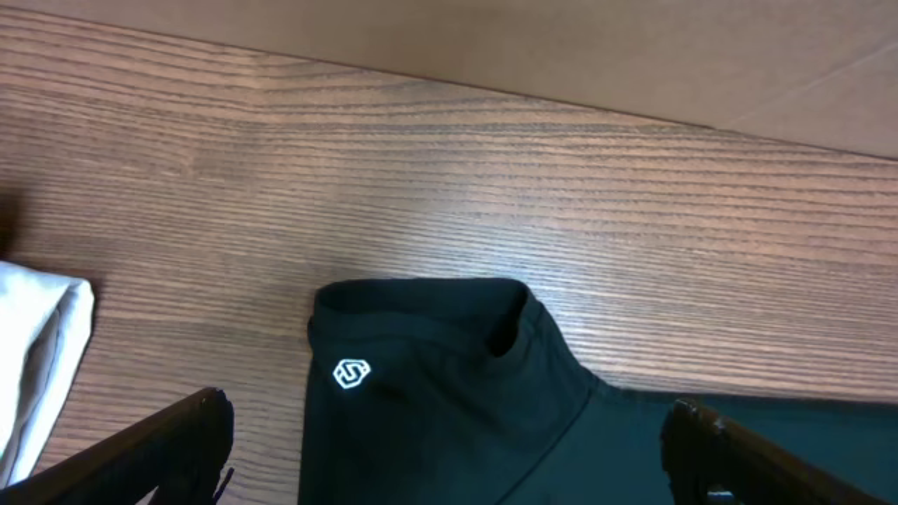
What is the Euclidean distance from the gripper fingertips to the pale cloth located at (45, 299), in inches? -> around 8.9in
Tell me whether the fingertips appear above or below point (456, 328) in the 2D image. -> below
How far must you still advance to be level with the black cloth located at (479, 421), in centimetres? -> around 11.4cm
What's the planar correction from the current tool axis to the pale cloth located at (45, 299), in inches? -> left 7.5in, then down 1.6in
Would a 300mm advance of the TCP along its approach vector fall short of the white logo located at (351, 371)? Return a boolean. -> false
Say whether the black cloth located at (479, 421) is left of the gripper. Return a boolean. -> false
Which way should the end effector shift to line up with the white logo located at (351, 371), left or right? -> left
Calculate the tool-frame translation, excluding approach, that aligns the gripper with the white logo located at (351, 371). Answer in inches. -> left 2.1in, then down 3.7in
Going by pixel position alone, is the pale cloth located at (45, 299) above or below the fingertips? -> above
